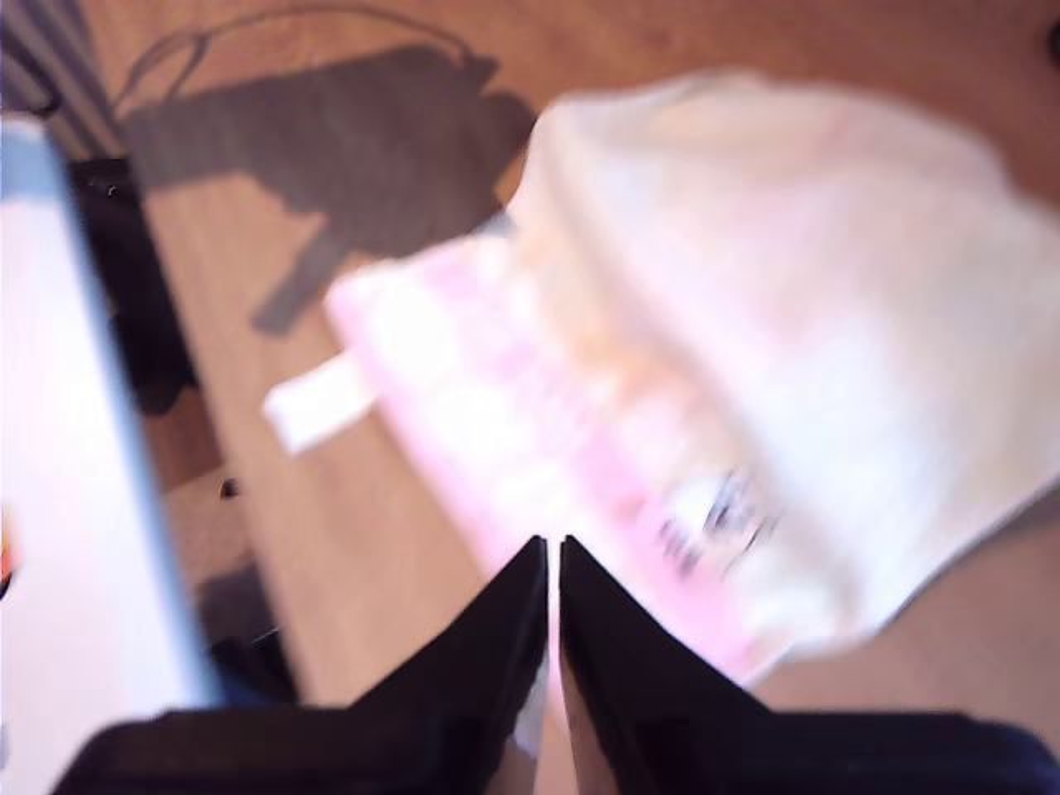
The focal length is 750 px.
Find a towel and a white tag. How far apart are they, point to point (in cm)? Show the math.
Towel: at (746, 332), depth ≈ 27.1 cm
White tag: at (323, 399), depth ≈ 30.4 cm
Difference in the image plane ≈ 16.4 cm
Depth difference = 30.4 - 27.1 = 3.3 cm
Distance = √(difference in the image plane² + depth difference²) = √(16.4² + 3.3²) = 16.7 cm
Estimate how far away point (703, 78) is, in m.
0.350
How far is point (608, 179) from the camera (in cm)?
29.6
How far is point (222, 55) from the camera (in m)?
0.432
